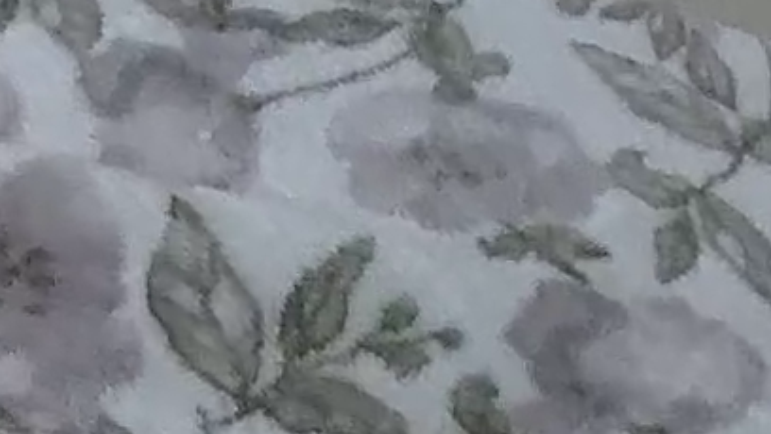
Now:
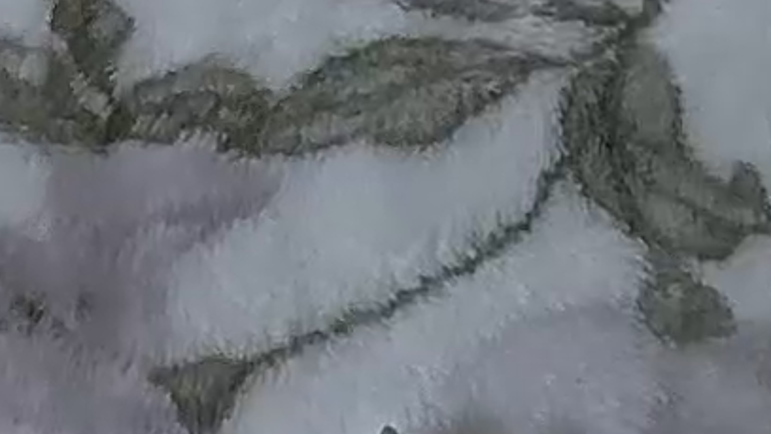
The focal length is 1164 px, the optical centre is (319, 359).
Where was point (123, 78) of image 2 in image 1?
out of view
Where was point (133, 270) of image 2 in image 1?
out of view
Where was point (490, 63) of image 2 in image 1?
out of view
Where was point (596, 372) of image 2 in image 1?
out of view
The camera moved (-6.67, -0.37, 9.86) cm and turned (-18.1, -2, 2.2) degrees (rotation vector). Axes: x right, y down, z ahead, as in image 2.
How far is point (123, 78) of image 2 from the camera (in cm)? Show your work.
In image 1: out of view, so can't triangulate
Depth ≈ 14.1 cm
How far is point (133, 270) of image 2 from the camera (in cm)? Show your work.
In image 1: out of view, so can't triangulate
Depth ≈ 13.5 cm
